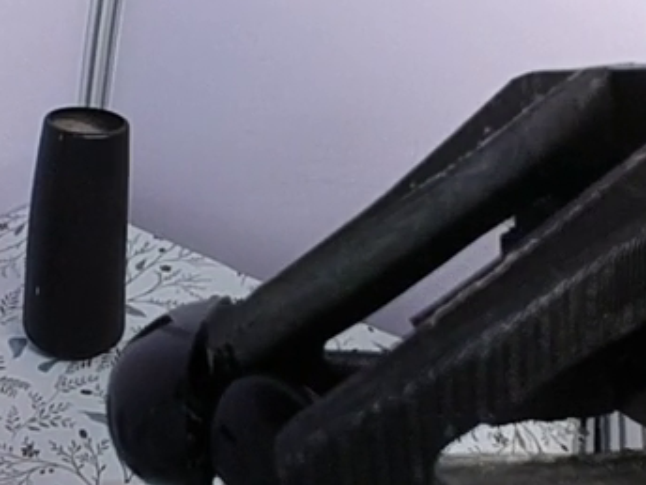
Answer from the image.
3D distance between point x=598, y=474 and point x=271, y=113: 27.2 inches
depth reading for point x=218, y=440: 3.2 inches
point x=34, y=472 depth (from camera): 16.5 inches
depth reading for point x=303, y=286: 3.5 inches
